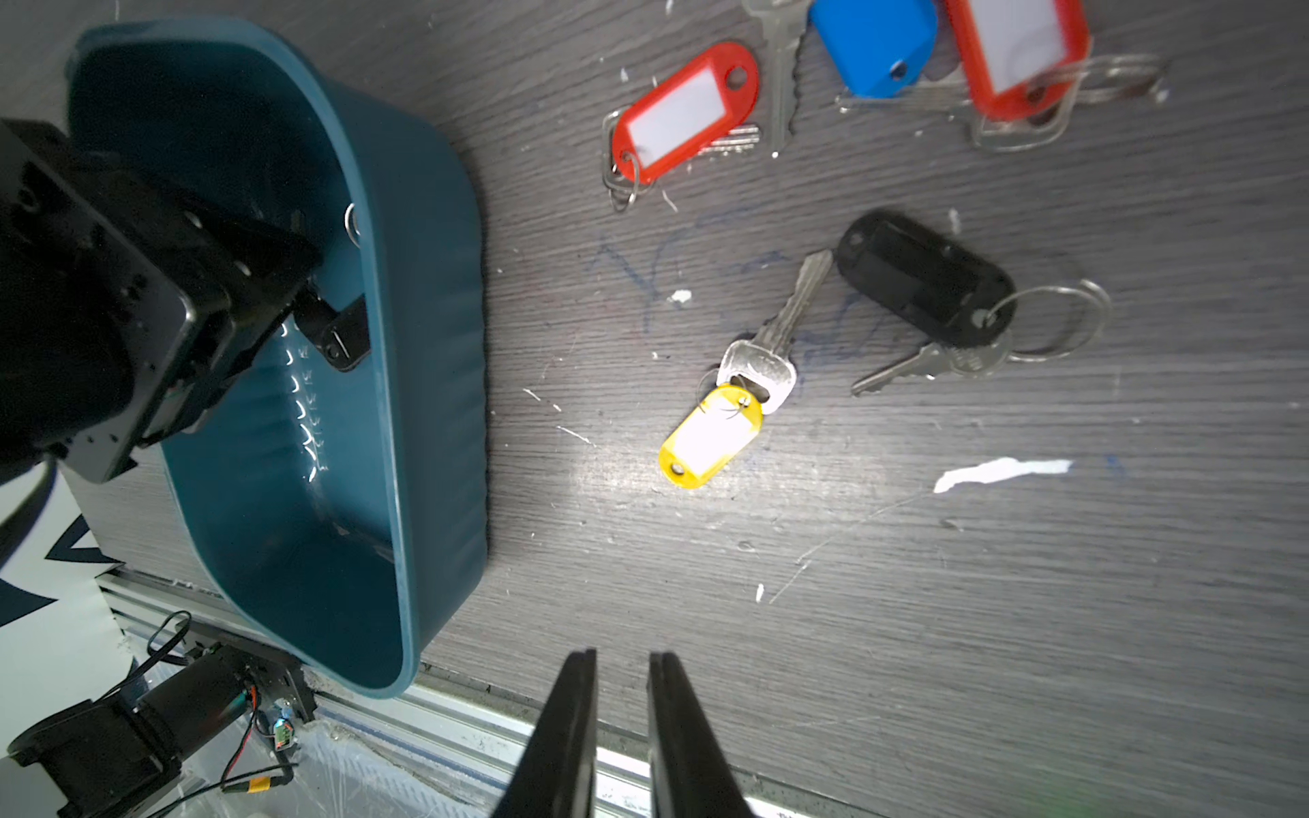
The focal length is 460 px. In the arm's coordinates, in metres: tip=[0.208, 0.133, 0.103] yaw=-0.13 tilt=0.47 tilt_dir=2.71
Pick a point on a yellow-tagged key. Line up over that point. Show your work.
Yellow-tagged key: at (720, 427)
Where the gripper would land: (746, 475)
Gap right in the picture: about -0.010 m
Gap up in the picture: about 0.019 m
Picture right, in the arm's axes = (cos(yaw), sin(yaw)) = (cos(-0.13), sin(-0.13)) = (0.992, -0.130)
Picture up, in the arm's axes = (-sin(yaw), cos(yaw)) = (0.130, 0.992)
Move = gap right * picture right + gap up * picture up = -0.010 * (0.992, -0.130) + 0.019 * (0.130, 0.992) = (-0.007, 0.020) m
New position = tip + move = (0.208, 0.133) + (-0.007, 0.020) = (0.201, 0.153) m
Distance to move = sqrt((-0.007)^2 + 0.020^2) = 0.021 m
Lined up to begin with (within 0.02 m)? 0.021 >= 0.02, so no
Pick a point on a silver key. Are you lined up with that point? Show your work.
Silver key: at (757, 359)
Where the gripper would land: (746, 475)
Gap right in the picture: about 0.000 m
Gap up in the picture: about 0.043 m
Picture right, in the arm's axes = (cos(yaw), sin(yaw)) = (cos(-0.13), sin(-0.13)) = (0.992, -0.130)
Picture up, in the arm's axes = (-sin(yaw), cos(yaw)) = (0.130, 0.992)
Move = gap right * picture right + gap up * picture up = 0.000 * (0.992, -0.130) + 0.043 * (0.130, 0.992) = (0.006, 0.043) m
New position = tip + move = (0.208, 0.133) + (0.006, 0.043) = (0.214, 0.176) m
Distance to move = sqrt(0.006^2 + 0.043^2) = 0.043 m
Lined up (within 0.02 m)? 0.043 >= 0.02, so no
